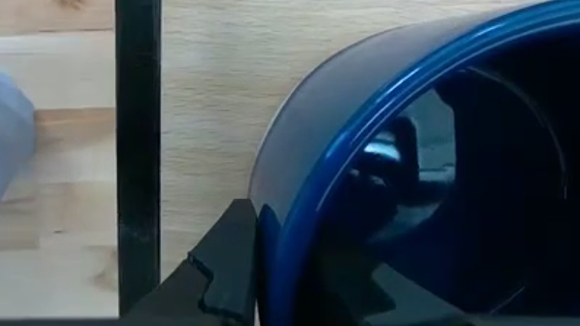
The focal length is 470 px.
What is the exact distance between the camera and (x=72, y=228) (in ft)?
0.957

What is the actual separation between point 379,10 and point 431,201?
0.083m

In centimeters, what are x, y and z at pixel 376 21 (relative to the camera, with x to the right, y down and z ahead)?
(3.5, -5.8, 19.7)

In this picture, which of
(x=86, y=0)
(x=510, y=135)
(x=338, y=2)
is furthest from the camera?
(x=86, y=0)

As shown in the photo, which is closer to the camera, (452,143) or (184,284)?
(184,284)

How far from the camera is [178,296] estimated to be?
2.45 inches

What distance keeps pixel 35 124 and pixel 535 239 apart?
26.0 centimetres

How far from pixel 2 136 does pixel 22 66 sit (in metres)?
0.078

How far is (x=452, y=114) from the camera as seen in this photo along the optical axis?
0.155 metres

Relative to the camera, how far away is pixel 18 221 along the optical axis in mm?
281

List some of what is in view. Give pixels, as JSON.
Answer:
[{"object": "dark rail", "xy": [138, 76]}]

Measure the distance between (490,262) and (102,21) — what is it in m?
0.238

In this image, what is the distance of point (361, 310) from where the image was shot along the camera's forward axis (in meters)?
0.063

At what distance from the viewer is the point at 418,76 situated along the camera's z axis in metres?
0.077

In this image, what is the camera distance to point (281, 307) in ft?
0.267

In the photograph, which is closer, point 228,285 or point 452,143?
point 228,285

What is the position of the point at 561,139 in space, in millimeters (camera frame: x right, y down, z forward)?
(81, -7, 155)

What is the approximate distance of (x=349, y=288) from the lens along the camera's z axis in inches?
2.72
